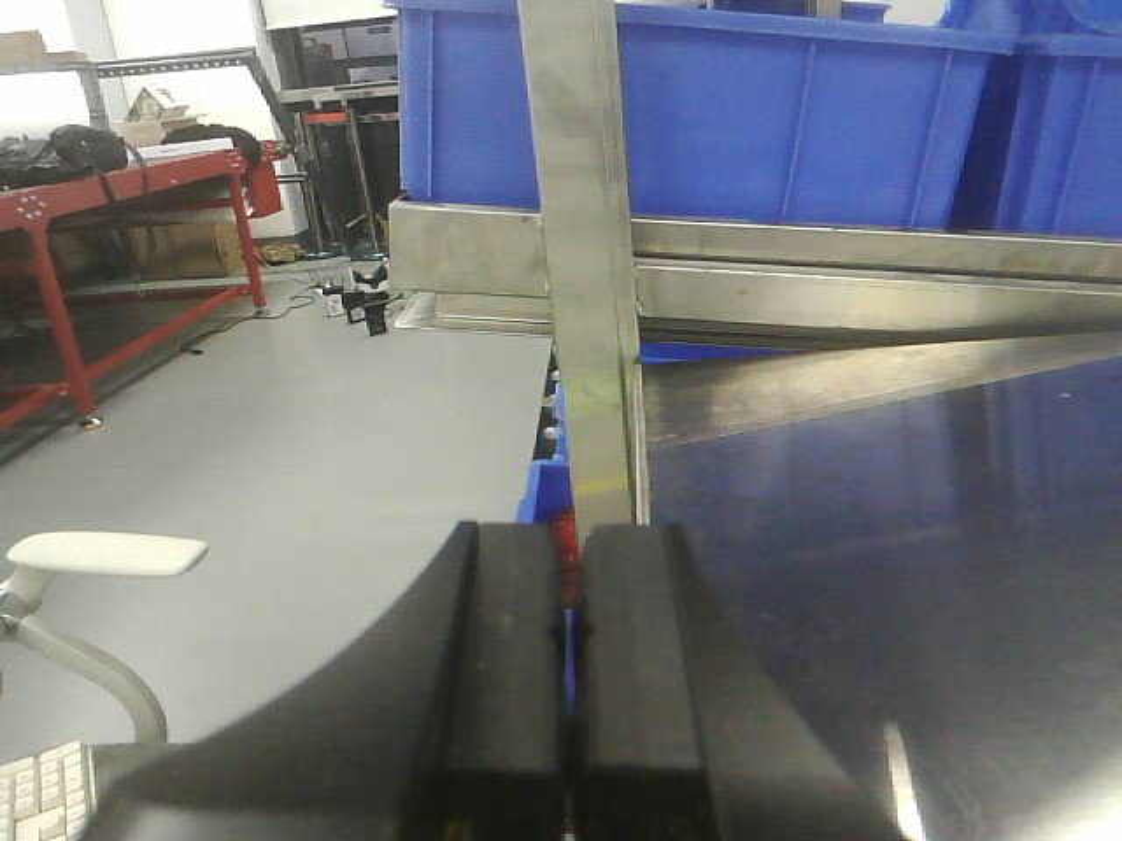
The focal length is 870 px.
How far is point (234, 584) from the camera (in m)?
1.795
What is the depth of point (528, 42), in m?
0.570
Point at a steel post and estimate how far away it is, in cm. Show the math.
Location: (588, 265)
Opposite edges: (549, 272), (633, 263)
Span in the image = √((633 − 549)² + (272 − 263)²) = 84 px
True span ≈ 6.0 cm
Depth = focal length × true span ÷ span in the image = 870 × 6.0 ÷ 84 = 62.1 cm
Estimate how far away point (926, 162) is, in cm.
67.0
